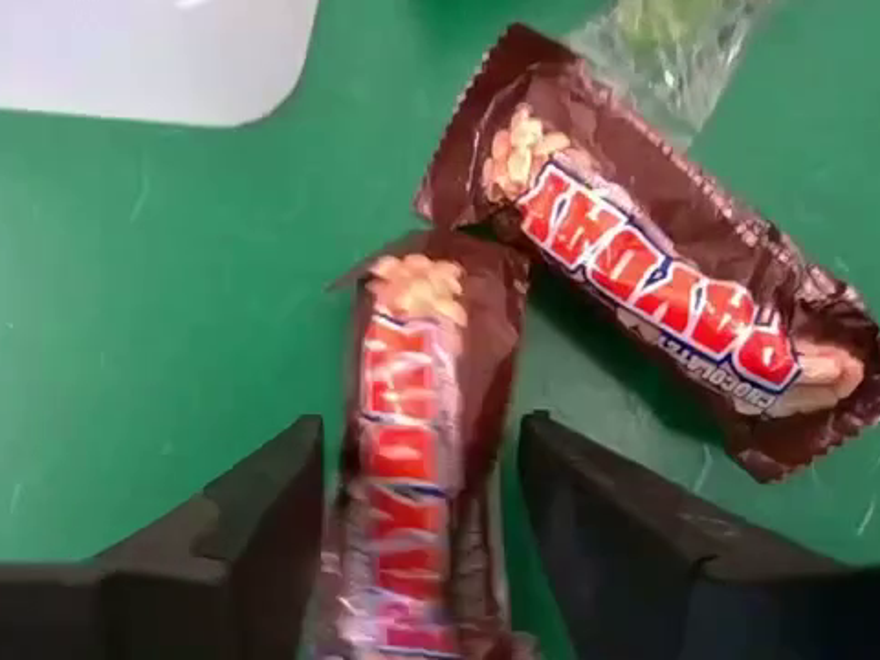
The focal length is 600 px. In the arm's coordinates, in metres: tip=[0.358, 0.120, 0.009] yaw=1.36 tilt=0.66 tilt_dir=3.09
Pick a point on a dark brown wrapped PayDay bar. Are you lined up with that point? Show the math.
Dark brown wrapped PayDay bar: at (409, 481)
Going straight down, the gripper lands at: (425, 439)
Gap right in the image: about -0.002 m
Gap up in the image: about -0.009 m
Image right, in the arm's axes = (cos(yaw), sin(yaw)) = (cos(1.36), sin(1.36)) = (0.209, 0.978)
Image up, in the arm's axes = (-sin(yaw), cos(yaw)) = (-0.978, 0.209)
Move = gap right * image right + gap up * image up = -0.002 * (0.209, 0.978) + (-0.009) * (-0.978, 0.209) = (0.008, -0.004) m
New position = tip + move = (0.358, 0.120) + (0.008, -0.004) = (0.366, 0.116) m
Distance to move = sqrt(0.008^2 + (-0.004)^2) = 0.009 m
Lined up (within 0.02 m)? 0.009 < 0.02, so yes
